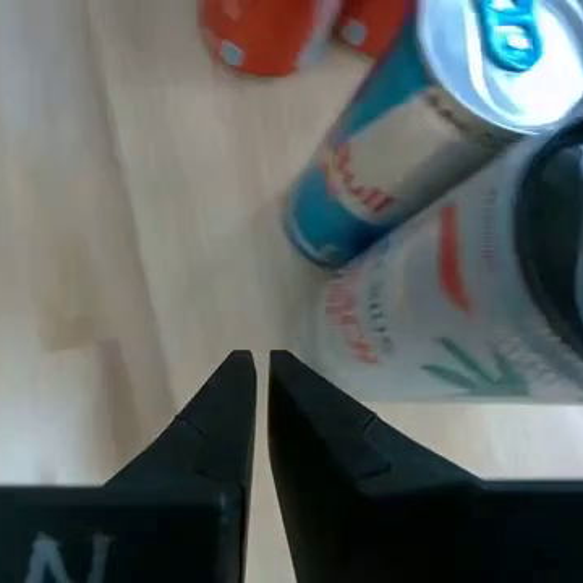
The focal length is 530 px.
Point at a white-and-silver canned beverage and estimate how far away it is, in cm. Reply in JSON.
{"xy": [543, 293], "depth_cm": 10.0}
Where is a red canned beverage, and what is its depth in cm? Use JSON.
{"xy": [266, 34], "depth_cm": 23.0}
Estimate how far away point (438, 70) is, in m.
0.122
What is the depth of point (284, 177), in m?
0.257
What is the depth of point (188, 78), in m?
0.261
